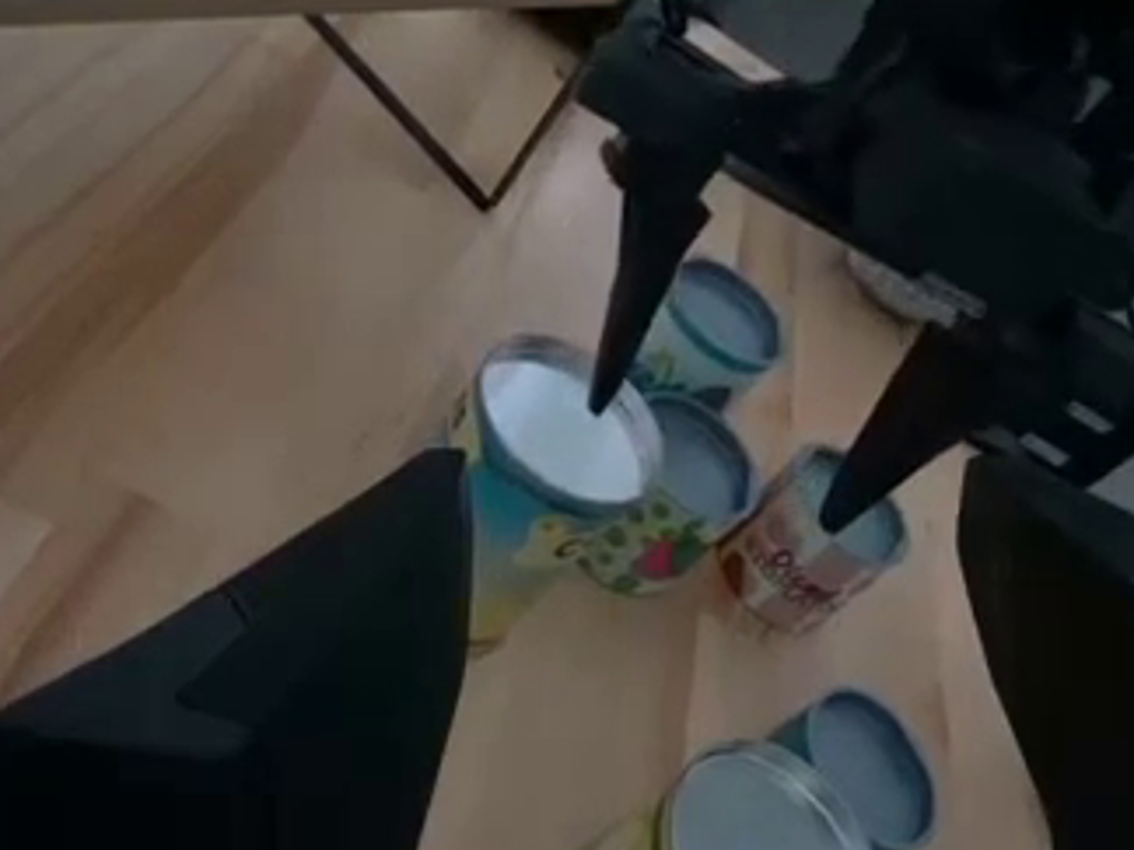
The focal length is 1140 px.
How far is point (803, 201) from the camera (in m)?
0.31
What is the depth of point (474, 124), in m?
0.65
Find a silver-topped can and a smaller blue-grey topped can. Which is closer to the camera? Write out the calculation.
Silver-topped can: at (565, 463), depth ≈ 35.0 cm
Smaller blue-grey topped can: at (712, 344), depth ≈ 47.3 cm
Comparison: 35.0 < 47.3
Answer: silver-topped can
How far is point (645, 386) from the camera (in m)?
0.48
